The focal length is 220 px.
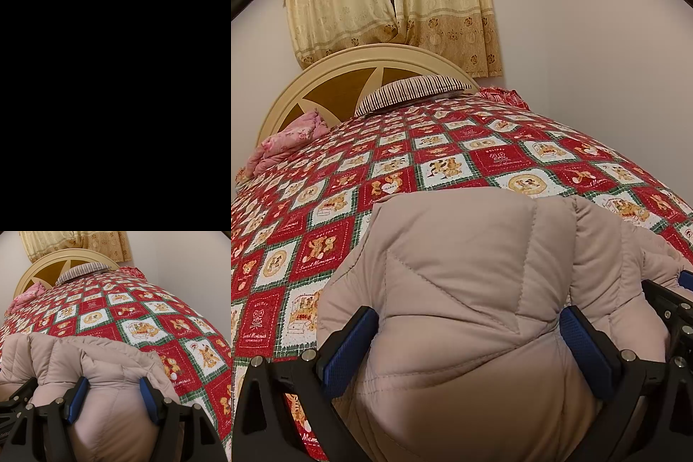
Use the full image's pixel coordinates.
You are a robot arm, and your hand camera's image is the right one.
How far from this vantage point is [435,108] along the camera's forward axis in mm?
869

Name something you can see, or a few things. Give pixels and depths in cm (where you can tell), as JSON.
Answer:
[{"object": "cream headboard", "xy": [351, 67]}, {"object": "yellow curtain", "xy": [402, 32]}, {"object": "striped pillow", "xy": [412, 90], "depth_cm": 99.2}, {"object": "beige quilted puffer jacket", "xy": [458, 269], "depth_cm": 8.6}, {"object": "red checked cloth", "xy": [501, 95], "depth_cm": 126.1}]

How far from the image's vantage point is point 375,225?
0.113m

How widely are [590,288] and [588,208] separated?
4.1 centimetres

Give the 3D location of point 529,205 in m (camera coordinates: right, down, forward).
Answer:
(0.030, -0.012, 0.095)

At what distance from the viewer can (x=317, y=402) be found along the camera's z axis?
0.037m

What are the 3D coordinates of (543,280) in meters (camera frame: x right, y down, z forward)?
(0.036, 0.021, 0.090)

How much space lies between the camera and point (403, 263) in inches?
3.76

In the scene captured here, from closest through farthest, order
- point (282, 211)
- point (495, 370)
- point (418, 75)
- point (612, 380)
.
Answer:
point (612, 380) < point (495, 370) < point (282, 211) < point (418, 75)

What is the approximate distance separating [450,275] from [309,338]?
16.0 cm

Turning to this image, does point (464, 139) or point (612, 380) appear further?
point (464, 139)

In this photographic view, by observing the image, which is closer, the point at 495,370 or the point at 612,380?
the point at 612,380

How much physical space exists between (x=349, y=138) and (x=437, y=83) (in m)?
0.607

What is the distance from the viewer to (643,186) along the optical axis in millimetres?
264

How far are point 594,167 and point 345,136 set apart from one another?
2.932 ft

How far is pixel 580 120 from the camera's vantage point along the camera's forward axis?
128.0 centimetres

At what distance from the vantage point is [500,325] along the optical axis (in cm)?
8.0

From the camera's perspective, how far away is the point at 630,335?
7.4 centimetres
